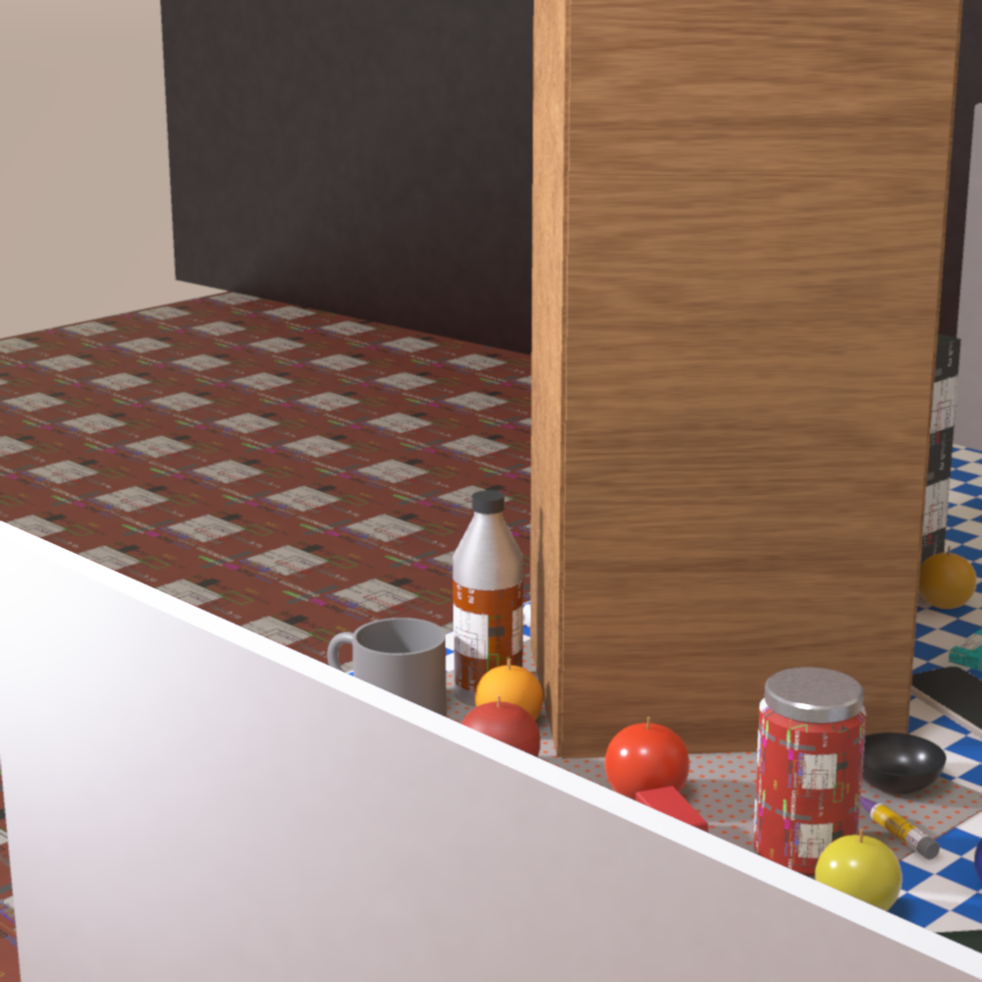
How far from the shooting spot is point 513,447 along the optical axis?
17.237 ft

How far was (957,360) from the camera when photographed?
6.798 ft

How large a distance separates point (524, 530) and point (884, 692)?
2.914 metres

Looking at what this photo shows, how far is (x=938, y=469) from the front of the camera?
209.7 cm

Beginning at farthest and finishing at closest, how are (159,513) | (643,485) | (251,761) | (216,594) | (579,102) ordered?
1. (159,513)
2. (216,594)
3. (643,485)
4. (579,102)
5. (251,761)

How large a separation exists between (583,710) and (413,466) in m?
3.392

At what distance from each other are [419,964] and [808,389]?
61.0 cm

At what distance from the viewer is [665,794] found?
1602 mm

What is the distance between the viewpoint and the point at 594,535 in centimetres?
167.4

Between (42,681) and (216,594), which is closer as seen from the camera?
(42,681)

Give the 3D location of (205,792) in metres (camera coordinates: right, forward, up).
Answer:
(-0.210, 1.446, -0.222)

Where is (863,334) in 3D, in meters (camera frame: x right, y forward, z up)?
(0.309, 1.634, 0.130)

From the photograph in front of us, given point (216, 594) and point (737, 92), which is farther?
point (216, 594)

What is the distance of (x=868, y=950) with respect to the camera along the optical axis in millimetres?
1025

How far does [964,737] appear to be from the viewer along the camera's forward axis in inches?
70.19

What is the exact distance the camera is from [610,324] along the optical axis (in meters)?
1.615

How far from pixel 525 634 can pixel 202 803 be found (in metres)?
0.613
